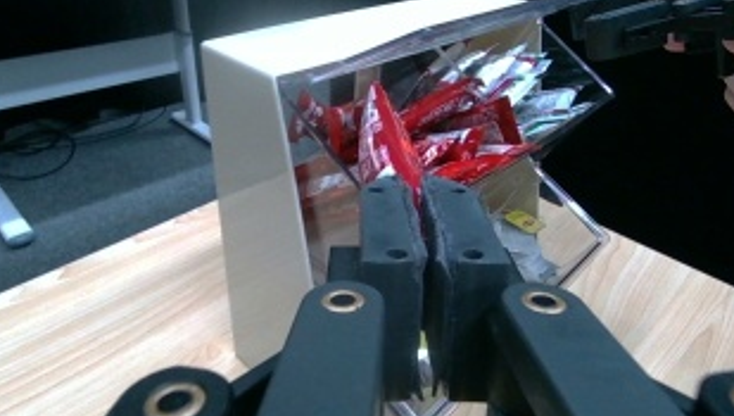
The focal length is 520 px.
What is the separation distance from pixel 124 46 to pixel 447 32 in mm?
1862

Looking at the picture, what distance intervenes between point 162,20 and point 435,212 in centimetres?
214.1

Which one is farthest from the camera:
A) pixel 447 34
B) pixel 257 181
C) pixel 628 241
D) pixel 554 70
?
pixel 628 241

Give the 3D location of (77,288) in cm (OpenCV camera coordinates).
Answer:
(-25.7, 7.2, 45.5)

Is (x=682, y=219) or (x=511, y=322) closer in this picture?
(x=511, y=322)

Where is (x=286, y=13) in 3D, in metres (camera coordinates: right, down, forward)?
(-0.361, -0.872, 2.272)

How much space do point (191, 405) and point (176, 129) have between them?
85.68 inches

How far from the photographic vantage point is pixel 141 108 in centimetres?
219.4

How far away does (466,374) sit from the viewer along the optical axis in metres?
0.084

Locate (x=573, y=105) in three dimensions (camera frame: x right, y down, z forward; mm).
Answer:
(154, -76, 382)

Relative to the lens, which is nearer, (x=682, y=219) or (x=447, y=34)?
(x=447, y=34)

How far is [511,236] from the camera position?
446 millimetres

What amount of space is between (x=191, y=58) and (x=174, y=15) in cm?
16.2

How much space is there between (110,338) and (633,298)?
474 mm

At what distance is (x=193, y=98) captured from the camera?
1.989 m

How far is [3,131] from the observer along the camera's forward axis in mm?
1920

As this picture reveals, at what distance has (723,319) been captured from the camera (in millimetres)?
491

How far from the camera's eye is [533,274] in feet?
1.369

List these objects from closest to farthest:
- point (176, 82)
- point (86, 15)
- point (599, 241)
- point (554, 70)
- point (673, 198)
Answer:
point (554, 70) < point (599, 241) < point (673, 198) < point (86, 15) < point (176, 82)

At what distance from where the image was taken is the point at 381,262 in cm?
7.9

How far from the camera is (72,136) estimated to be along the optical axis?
1960 mm

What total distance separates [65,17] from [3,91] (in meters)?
0.340
